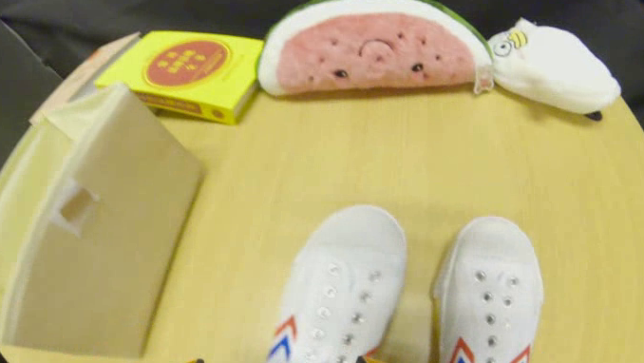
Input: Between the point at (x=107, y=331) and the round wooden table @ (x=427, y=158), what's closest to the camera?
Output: The point at (x=107, y=331).
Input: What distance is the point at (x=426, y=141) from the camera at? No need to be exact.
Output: Around 330 millimetres.
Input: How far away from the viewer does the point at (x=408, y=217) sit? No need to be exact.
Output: Around 276 millimetres.
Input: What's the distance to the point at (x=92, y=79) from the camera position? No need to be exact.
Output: Around 412 millimetres.
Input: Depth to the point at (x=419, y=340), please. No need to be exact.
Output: Around 202 millimetres.
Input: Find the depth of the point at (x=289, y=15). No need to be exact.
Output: Around 325 millimetres.
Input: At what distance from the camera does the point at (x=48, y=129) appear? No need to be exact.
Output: Around 282 millimetres.
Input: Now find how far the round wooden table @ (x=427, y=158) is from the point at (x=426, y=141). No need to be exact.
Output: Around 28 millimetres.
